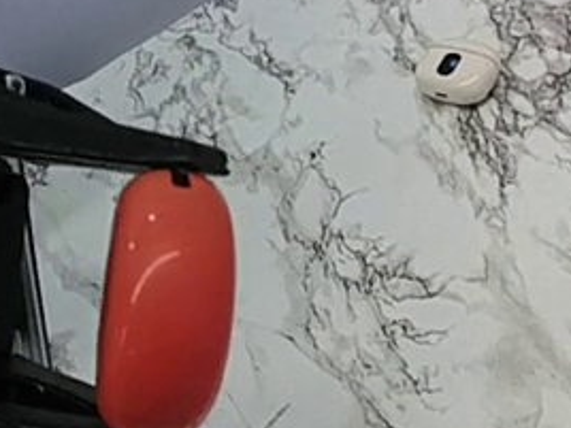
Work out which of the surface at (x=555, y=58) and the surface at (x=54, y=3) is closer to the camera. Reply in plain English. The surface at (x=555, y=58), by the look of it.
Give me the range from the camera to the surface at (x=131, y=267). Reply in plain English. 11.3 cm.
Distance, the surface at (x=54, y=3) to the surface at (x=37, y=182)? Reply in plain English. Approximately 19.6 cm.
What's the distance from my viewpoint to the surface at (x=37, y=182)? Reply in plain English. Somewhere near 58.9 cm.
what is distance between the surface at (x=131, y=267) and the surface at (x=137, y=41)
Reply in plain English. 65.2 cm
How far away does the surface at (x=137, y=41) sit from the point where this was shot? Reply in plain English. I'd say 72.6 cm.
